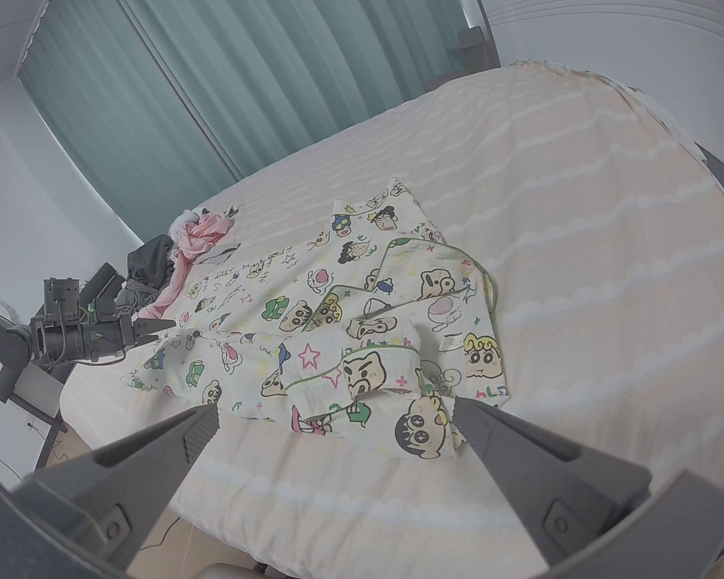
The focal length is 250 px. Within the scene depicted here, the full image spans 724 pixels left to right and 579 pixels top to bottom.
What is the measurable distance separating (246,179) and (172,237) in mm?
731

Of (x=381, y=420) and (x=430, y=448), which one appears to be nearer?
(x=430, y=448)

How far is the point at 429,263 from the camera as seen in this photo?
275 mm

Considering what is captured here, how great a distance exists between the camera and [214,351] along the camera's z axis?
1.080 feet

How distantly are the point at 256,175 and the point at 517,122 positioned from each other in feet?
4.186

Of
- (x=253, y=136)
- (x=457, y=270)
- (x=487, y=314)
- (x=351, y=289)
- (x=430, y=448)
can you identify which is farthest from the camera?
(x=253, y=136)

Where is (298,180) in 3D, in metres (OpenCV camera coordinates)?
(-0.211, -0.375, 0.800)

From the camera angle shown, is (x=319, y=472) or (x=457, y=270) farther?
(x=457, y=270)

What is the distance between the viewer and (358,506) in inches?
6.50

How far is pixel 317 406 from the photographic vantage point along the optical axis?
212mm

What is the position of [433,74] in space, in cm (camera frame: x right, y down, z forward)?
(46.5, -125.9, 118.0)

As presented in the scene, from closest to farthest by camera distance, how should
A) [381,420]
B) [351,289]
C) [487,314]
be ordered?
[381,420] < [487,314] < [351,289]

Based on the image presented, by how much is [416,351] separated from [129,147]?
2450 mm

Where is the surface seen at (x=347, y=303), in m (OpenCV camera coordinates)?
(-0.016, 0.017, 0.294)

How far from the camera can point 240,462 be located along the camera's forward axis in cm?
21.8

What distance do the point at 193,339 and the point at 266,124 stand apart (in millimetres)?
1514

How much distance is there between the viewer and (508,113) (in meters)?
0.342

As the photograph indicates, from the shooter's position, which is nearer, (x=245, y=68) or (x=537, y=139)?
(x=537, y=139)

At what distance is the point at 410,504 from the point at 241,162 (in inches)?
75.63

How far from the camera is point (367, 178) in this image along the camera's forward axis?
0.567 meters

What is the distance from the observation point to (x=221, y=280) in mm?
503

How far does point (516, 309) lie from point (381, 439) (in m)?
0.160

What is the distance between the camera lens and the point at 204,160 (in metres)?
1.468
